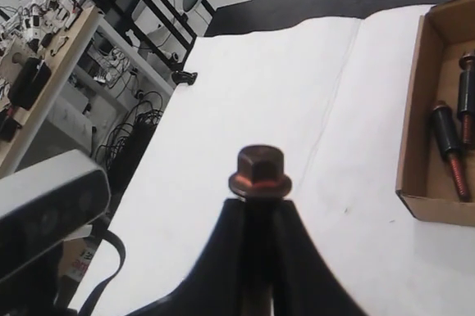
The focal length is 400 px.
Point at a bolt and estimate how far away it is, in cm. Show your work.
Pixel: (259, 178)
Opposite edges: (260, 145), (260, 198)
Apparent size = 198 − 145 = 53 px
Physical size ≈ 1.4 cm
Distance = focal length × physical size ÷ apparent size = 400 × 1.4 ÷ 53 = 10.6 cm
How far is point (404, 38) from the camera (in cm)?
43.2
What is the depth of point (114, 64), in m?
2.241
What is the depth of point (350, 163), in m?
0.384
